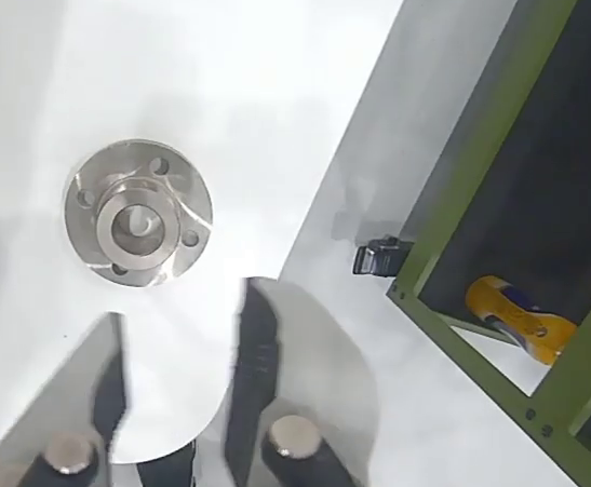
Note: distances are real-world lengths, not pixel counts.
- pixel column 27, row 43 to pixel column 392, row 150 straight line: 75 centimeters
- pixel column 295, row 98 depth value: 20 centimeters
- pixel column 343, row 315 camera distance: 95 centimeters
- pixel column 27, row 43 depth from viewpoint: 17 centimeters
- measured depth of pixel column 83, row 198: 19 centimeters
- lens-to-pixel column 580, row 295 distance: 90 centimeters
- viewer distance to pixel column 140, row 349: 22 centimeters
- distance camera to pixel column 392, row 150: 88 centimeters
